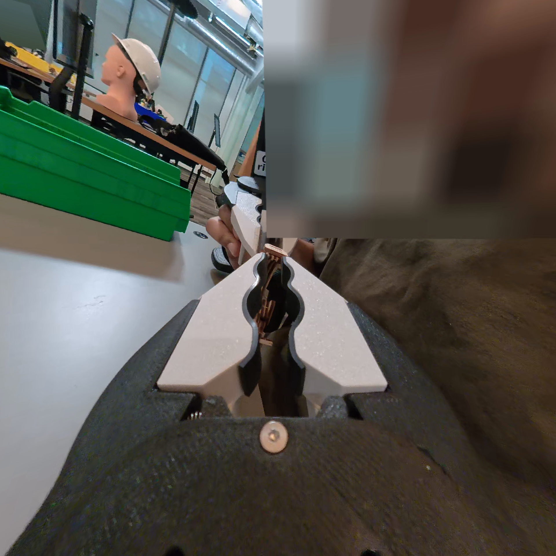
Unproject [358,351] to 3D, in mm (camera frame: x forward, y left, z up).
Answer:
(74, -26, -23)

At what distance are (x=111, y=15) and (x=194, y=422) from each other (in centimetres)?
803.1

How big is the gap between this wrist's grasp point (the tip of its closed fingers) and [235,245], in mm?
101

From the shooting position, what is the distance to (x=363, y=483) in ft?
0.144

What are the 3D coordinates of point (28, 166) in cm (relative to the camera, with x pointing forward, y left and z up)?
(29.8, 31.9, 14.2)

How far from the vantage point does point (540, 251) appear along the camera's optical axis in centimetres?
13.8

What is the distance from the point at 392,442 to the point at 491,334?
0.147 meters

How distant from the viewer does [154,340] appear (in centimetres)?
7.7

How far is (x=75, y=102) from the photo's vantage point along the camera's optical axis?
36.06 inches

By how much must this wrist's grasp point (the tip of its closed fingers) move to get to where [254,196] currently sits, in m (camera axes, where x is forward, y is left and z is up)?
(0.085, 0.024, 0.068)

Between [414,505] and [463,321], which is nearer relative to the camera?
[414,505]

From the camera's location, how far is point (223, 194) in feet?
0.748

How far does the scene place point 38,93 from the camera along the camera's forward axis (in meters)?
2.219

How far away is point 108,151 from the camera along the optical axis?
46.6cm

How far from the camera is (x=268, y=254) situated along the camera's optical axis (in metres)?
0.145

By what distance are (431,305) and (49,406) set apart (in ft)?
0.931

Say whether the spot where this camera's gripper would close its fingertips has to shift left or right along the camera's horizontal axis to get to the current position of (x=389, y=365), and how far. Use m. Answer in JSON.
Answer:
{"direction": "right", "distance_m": 0.033}

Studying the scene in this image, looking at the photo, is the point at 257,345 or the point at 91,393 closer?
the point at 257,345

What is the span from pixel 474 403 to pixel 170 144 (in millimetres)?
1682

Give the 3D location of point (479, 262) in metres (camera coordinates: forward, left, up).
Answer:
(0.163, -0.140, 0.011)

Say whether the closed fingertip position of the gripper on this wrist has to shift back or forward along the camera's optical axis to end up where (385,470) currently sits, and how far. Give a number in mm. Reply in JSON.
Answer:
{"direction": "back", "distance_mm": 107}

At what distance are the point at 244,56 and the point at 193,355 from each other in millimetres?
6862

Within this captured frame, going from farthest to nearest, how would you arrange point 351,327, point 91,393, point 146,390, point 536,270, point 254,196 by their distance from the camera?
point 254,196, point 91,393, point 536,270, point 351,327, point 146,390

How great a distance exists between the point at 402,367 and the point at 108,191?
425 mm

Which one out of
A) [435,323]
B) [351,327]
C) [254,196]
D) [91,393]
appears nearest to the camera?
[351,327]

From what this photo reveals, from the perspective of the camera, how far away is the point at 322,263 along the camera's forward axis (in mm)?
377

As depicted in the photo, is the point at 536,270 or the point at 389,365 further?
the point at 536,270
